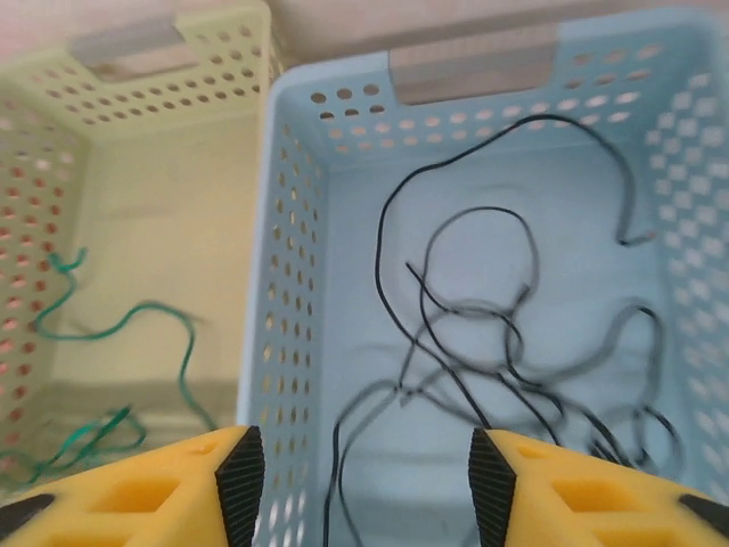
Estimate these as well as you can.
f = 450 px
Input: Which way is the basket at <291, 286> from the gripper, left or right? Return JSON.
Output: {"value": "left"}
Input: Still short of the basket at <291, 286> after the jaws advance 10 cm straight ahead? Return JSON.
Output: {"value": true}
